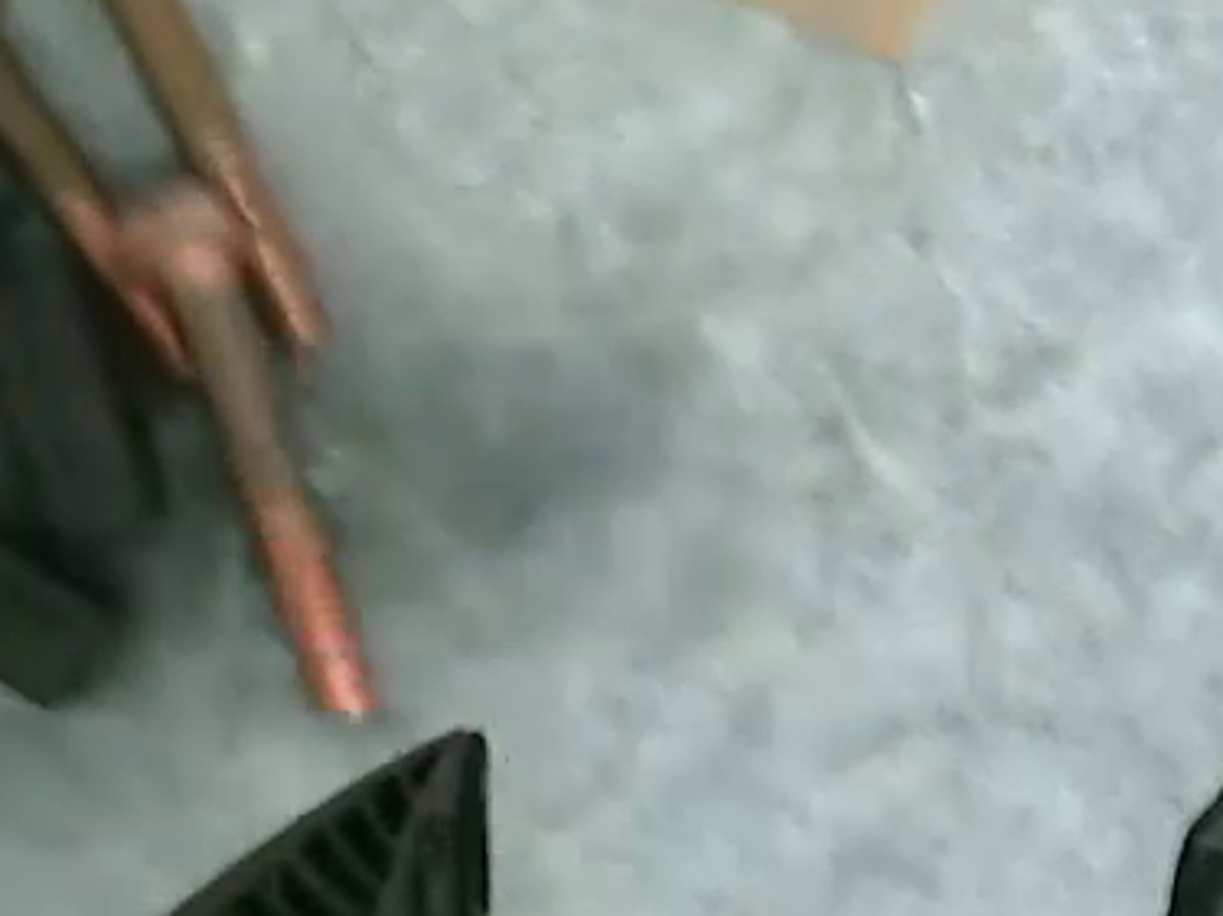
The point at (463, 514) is 0.0 centimeters above the table.
